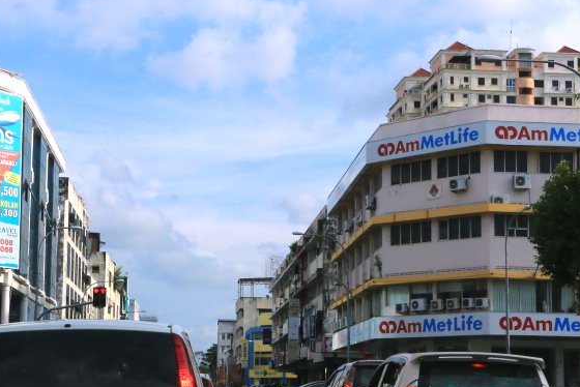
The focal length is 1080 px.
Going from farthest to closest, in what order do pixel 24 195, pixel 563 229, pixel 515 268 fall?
pixel 24 195, pixel 515 268, pixel 563 229

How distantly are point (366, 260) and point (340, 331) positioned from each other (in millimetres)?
6773

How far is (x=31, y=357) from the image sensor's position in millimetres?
6016

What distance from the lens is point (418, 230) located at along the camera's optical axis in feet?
185

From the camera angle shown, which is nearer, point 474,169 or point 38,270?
point 474,169

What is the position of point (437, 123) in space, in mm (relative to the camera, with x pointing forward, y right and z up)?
(56027, 7515, 3536)

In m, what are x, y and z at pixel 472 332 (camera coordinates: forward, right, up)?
(53.32, 9.00, -6.88)

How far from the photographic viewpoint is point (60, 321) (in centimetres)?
626

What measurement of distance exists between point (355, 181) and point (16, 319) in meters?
23.0

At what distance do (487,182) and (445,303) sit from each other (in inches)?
252

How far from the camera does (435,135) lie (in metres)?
55.7

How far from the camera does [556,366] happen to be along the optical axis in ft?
183

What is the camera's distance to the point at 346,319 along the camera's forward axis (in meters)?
66.4

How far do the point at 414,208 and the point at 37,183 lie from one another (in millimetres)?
26729

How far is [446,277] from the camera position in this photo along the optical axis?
179 ft

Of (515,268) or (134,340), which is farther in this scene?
(515,268)

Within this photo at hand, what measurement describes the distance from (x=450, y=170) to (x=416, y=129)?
280 centimetres

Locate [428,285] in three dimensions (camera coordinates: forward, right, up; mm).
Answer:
(55909, 7126, -4751)

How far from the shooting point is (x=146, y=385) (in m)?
6.04

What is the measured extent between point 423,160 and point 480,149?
3329mm

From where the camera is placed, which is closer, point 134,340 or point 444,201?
point 134,340

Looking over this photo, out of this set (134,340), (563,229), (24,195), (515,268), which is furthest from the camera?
(24,195)

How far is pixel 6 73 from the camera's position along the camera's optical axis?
6181 centimetres
